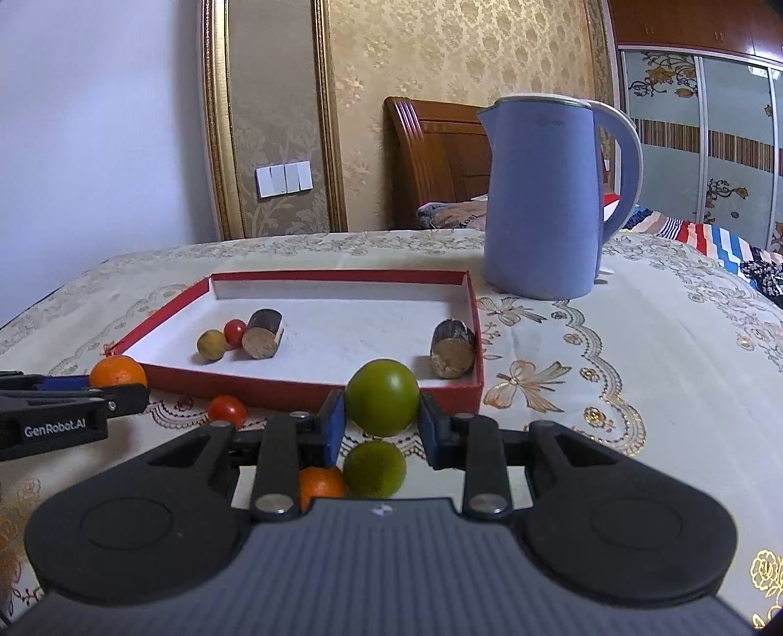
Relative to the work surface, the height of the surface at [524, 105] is 21.5 centimeters.
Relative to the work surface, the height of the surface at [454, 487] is 0.0 centimeters.
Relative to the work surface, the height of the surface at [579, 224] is 8.4 centimeters.
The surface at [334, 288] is 1.6 centimeters above the work surface.
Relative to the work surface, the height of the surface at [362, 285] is 2.0 centimeters.
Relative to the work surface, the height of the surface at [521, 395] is 0.0 centimeters.
